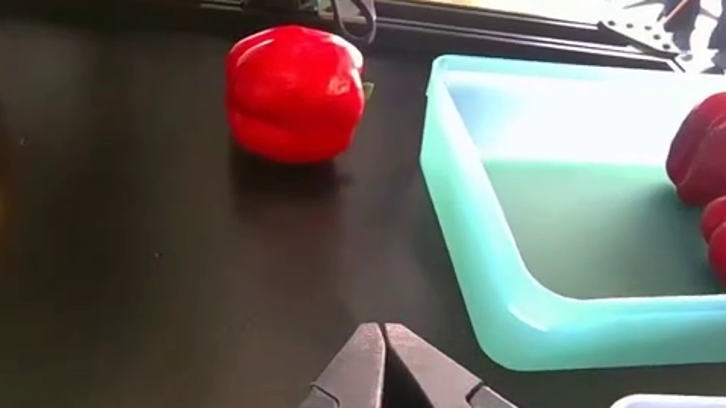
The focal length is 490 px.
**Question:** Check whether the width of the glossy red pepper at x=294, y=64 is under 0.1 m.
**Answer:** yes

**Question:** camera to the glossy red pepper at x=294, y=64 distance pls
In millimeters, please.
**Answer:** approx. 273 mm

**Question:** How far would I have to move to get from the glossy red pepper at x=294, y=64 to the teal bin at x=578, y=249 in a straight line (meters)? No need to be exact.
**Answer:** approx. 0.20 m

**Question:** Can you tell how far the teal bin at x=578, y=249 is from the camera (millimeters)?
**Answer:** approx. 300 mm

